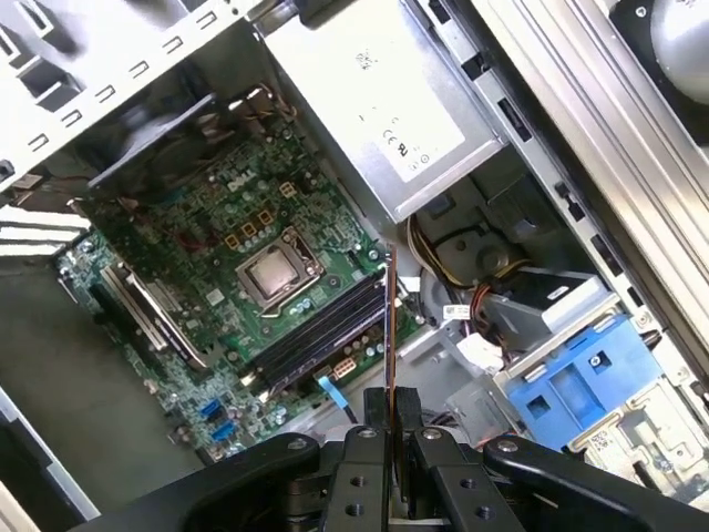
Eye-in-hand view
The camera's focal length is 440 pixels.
Q1. Estimate the blue drive bracket @ (604, 365)'s real width, not how big it looks in the image. Answer in a sentence.
A1. I'd estimate 4.5 centimetres.

Q2. Would a ruler show the CPU socket @ (284, 268) as wider than 4 centimetres? True or false?
A2. true

Q3. How long is the blue drive bracket @ (604, 365)? Tell me briefly.
A3. Probably 8.1 centimetres.

Q4. how far between the blue drive bracket @ (604, 365) and the CPU socket @ (284, 268)
Answer in a sentence.
A4. They're about 25.6 centimetres apart.

